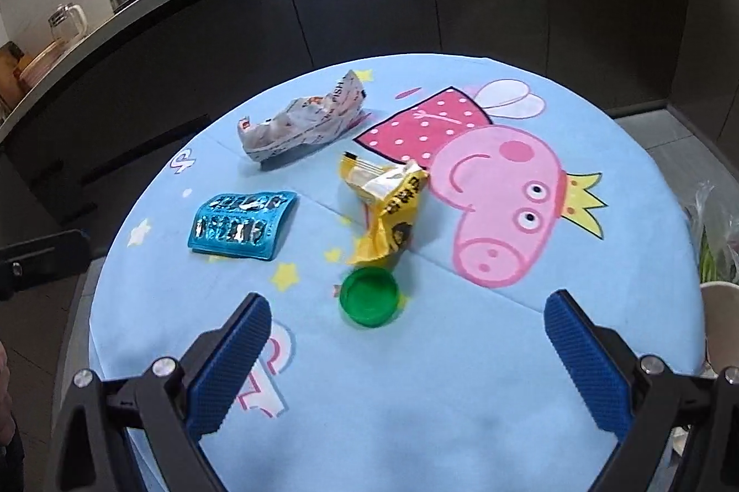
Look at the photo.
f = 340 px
Accounting for perspective, the smaller of the teal blister pack and the green cap at column 369, row 290 is the green cap.
The teal blister pack lies, in relation to the yellow wrapper, on the left side of it in the image.
If the teal blister pack were picked up and set down at the green cap at column 369, row 290, it would have traveled across the image to the right.
The way the green cap at column 369, row 290 must go, vertically in the frame, to land at the yellow wrapper is up.
